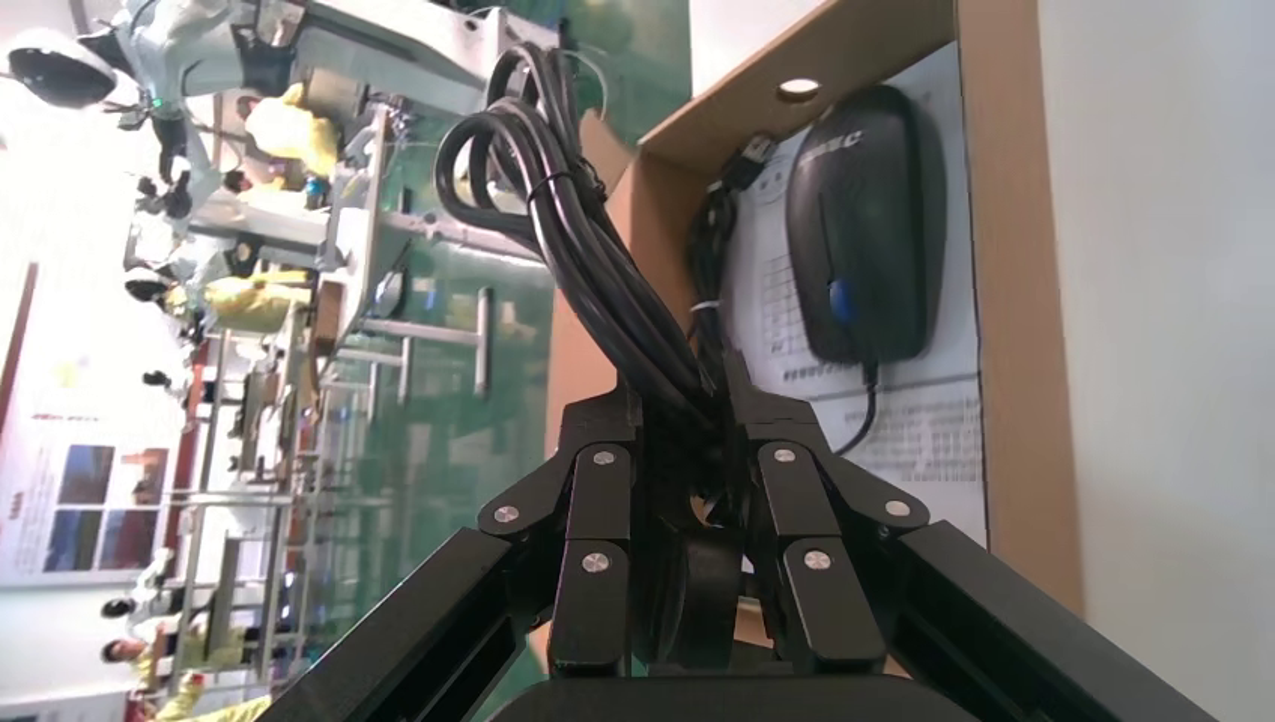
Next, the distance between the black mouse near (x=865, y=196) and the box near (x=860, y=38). 0.068 m
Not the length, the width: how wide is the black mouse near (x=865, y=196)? 0.056 m
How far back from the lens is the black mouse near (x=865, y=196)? 0.229 m
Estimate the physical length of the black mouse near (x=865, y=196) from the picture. 0.101 m
